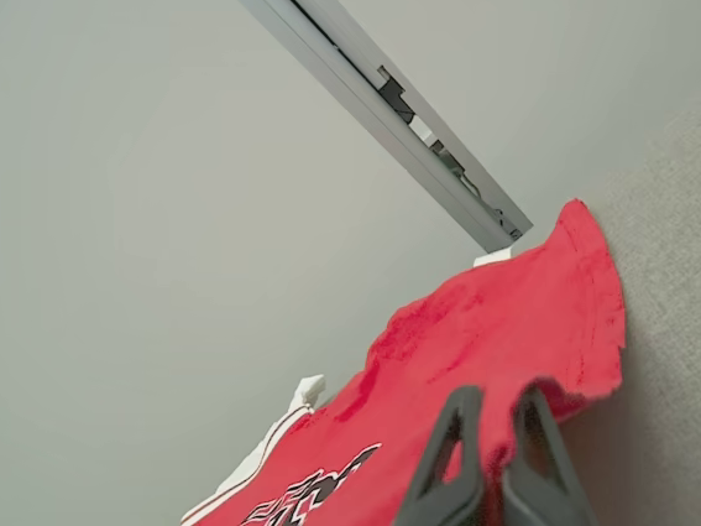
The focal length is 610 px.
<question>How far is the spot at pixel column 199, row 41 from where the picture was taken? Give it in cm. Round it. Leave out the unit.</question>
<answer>67</answer>
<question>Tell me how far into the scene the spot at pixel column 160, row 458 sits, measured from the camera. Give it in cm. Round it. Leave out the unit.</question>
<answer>92</answer>
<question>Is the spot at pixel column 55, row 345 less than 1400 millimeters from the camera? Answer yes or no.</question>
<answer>Yes</answer>
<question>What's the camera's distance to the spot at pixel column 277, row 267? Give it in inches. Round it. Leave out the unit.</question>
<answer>30</answer>
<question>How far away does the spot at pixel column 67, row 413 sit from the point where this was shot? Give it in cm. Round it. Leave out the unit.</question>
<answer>89</answer>
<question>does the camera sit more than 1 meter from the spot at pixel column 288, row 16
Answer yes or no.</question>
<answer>No</answer>
